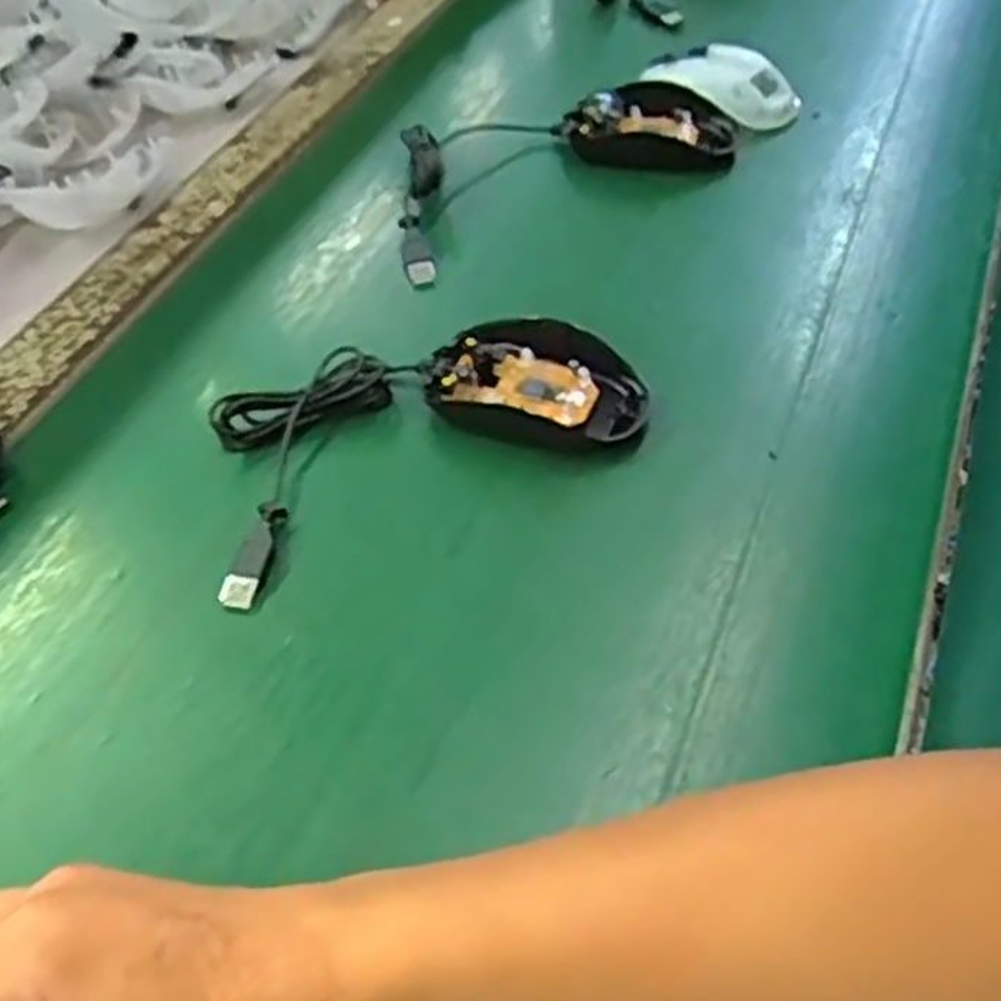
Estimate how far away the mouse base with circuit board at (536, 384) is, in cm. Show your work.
Endpoints: (425, 363), (649, 410)
Actual size ≈ 10.5 cm
Size in pixels = sqrt((649 - 425)^2 + (410 - 363)^2) = 229 px
Focal length ≈ 1060 px
Distance = focal length * actual size / size in pixels = 1060 * 10.5 / 229 = 48.6 cm
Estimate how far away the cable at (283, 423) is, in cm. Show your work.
Endpoints: (413, 364), (237, 612)
Actual size ≈ 13.4 cm
Size in pixels = sqrt((413 - 237)^2 + (612 - 364)^2) = 304 px
Distance = focal length * actual size / size in pixels = 1060 * 13.4 / 304 = 46.7 cm
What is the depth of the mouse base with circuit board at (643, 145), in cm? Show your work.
Endpoints: (553, 130), (736, 140)
Actual size ≈ 11.1 cm
Size in pixels = sqrt((736 - 553)^2 + (140 - 130)^2) = 183 px
Distance = focal length * actual size / size in pixels = 1060 * 11.1 / 183 = 64.3 cm
